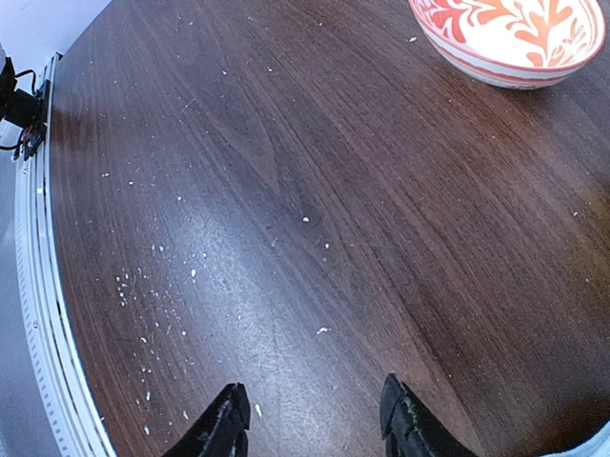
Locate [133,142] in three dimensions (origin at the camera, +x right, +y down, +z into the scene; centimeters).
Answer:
(-17.4, -8.3, 28.0)

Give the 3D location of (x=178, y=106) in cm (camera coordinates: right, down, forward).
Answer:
(-12.1, -11.1, 26.7)

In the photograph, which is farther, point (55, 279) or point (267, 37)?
point (55, 279)

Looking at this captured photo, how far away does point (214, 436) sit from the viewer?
0.062m

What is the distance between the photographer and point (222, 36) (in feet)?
0.890

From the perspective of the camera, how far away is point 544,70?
0.108m

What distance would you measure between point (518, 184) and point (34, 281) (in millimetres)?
509

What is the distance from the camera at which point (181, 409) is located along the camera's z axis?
0.651 ft

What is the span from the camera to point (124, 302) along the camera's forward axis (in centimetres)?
23.9

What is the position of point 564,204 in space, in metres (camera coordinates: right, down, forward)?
(0.144, -0.013, 0.143)

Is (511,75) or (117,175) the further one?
(117,175)

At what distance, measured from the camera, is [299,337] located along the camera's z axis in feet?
0.596

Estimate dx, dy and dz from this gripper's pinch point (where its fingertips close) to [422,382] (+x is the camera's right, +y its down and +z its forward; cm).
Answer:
(5.9, 2.9, 6.0)

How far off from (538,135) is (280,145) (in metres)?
0.169

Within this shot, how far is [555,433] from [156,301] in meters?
0.282

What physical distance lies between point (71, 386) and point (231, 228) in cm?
26.5

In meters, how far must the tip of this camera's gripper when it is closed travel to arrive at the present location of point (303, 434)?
0.103

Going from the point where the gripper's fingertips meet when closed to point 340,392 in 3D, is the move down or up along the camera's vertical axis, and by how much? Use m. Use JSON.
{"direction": "down", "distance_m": 0.039}

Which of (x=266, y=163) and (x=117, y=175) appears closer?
(x=266, y=163)

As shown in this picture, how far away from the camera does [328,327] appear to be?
0.582ft

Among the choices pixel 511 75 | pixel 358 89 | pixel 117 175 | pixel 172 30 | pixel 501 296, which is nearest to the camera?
pixel 511 75

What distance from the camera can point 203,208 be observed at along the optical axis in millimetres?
228

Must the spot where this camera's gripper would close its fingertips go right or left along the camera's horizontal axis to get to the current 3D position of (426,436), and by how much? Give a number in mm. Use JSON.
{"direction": "right", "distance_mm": 25}

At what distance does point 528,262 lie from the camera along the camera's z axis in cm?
14.6

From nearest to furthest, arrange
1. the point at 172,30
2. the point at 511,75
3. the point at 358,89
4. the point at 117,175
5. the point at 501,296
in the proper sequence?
the point at 511,75 < the point at 501,296 < the point at 358,89 < the point at 117,175 < the point at 172,30

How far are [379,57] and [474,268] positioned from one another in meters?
0.155

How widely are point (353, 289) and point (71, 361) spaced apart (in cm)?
30.7
